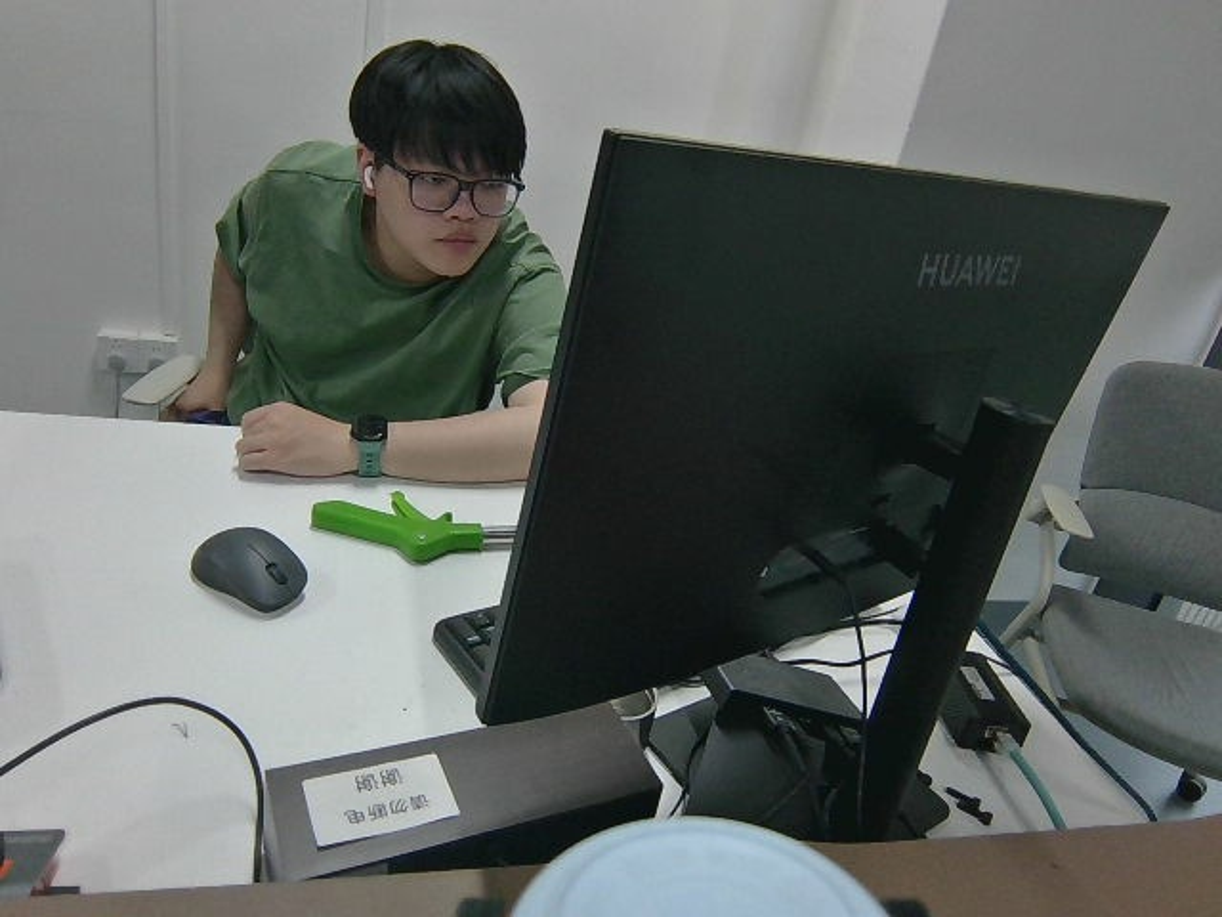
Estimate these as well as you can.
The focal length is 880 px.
A ruler laid along the white label at (388, 797) would read about 77 mm.
The monitor is at a depth of 443 mm.
